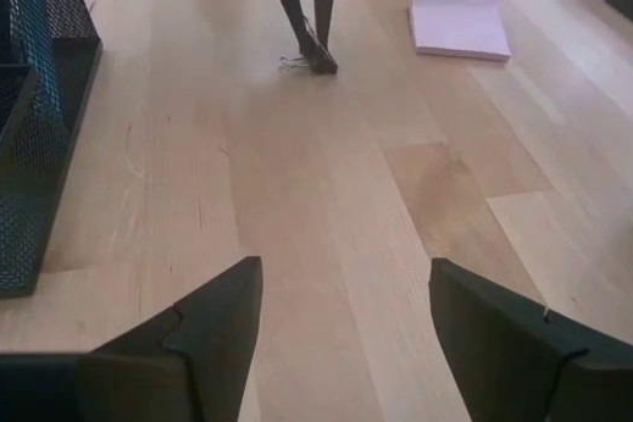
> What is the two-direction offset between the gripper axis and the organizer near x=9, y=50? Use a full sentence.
To center the organizer near x=9, y=50 on the tool axis, the gripper moves 0.162 meters left and 0.067 meters up.
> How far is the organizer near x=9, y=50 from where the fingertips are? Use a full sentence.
The distance from the fingertips to the organizer near x=9, y=50 is 0.213 meters.
